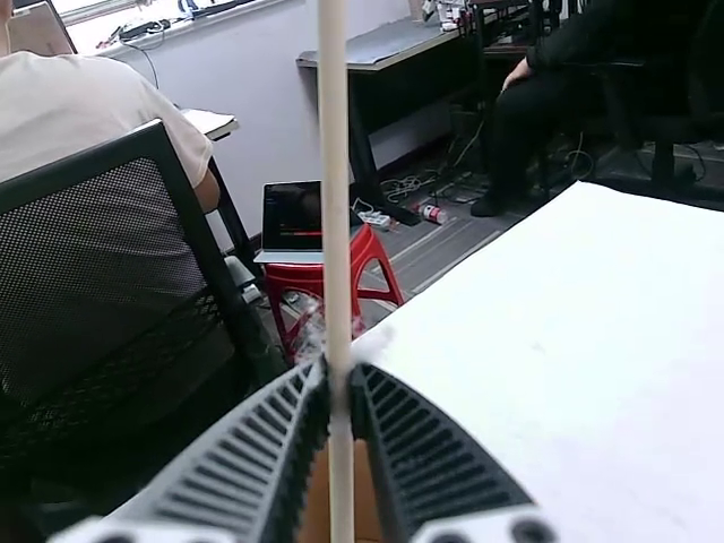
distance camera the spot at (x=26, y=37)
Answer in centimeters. The camera is 159.7 cm from the spot at (x=26, y=37).
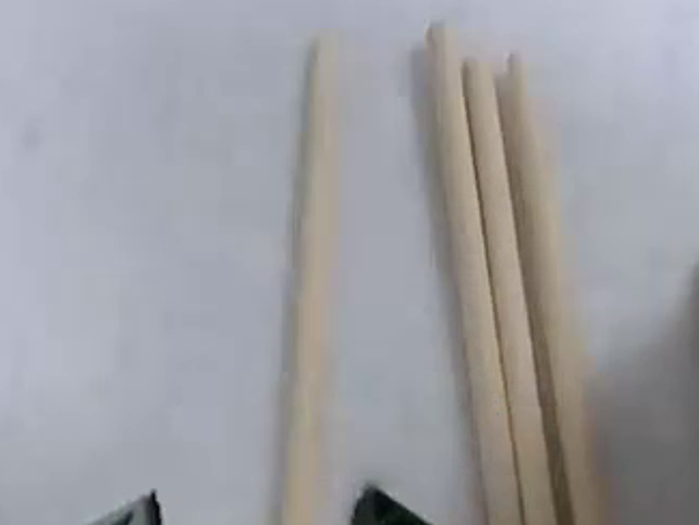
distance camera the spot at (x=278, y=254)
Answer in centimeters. The camera is 19.0 cm from the spot at (x=278, y=254).
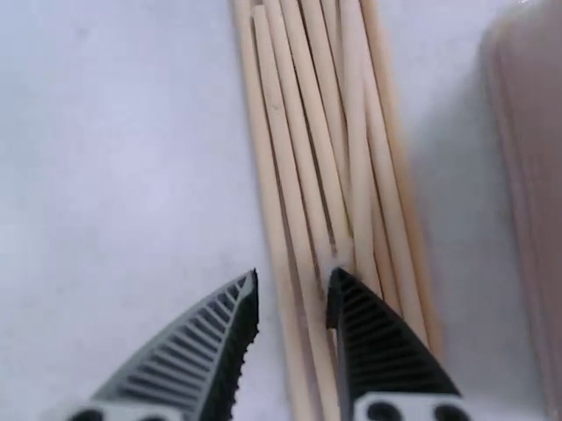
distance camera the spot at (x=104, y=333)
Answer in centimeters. The camera is 14.1 cm from the spot at (x=104, y=333).
